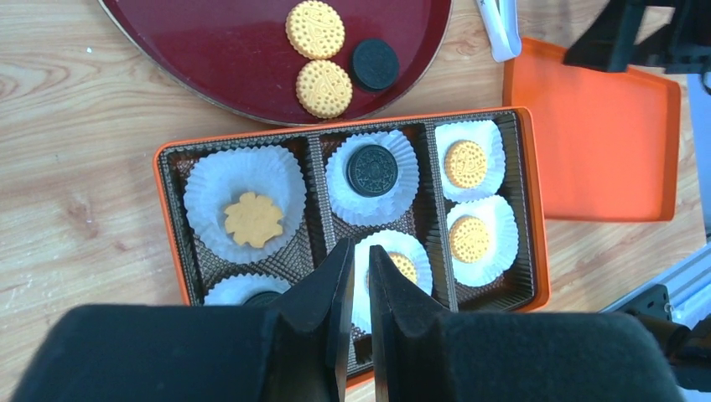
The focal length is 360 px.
**Toward the dark red plate at <215, 42> in the image: is the golden cookie at <252, 219> moved up or down?**
up

**The dark red plate at <215, 42> is the destination. Which way should the black cookie at <371, 169> be pushed: left or right?**
left

**What horizontal direction, left or right, takes the black cookie at <371, 169> to the golden cookie at <252, 219> in this picture?**
left

